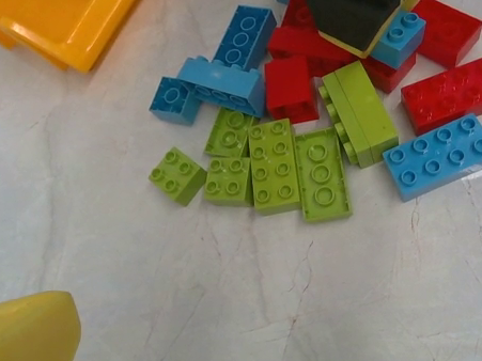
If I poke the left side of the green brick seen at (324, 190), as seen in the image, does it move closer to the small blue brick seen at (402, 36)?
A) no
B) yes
B) yes
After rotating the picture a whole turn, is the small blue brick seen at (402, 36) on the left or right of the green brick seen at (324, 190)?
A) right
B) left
A) right
